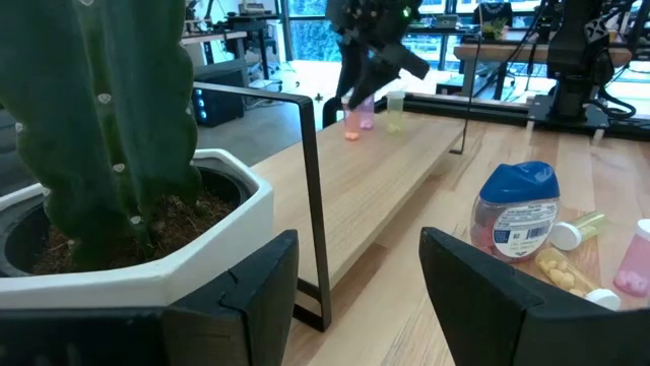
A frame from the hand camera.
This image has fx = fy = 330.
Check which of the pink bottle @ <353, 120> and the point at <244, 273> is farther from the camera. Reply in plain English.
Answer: Of the pink bottle @ <353, 120> and the point at <244, 273>, the camera is farther from the pink bottle @ <353, 120>.
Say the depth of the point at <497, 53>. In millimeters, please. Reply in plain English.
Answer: Seen from the camera, the point at <497, 53> lies at a depth of 1806 mm.
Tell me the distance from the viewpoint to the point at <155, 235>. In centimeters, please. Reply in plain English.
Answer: In this image, the depth of the point at <155, 235> is roughly 15.5 cm.
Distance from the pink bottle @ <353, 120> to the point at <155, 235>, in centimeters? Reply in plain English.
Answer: The point at <155, 235> and the pink bottle @ <353, 120> are 40.8 cm apart.
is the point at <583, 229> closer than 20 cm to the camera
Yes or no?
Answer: No
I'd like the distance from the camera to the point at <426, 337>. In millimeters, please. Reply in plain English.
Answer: The z-distance from the camera to the point at <426, 337> is 249 mm.
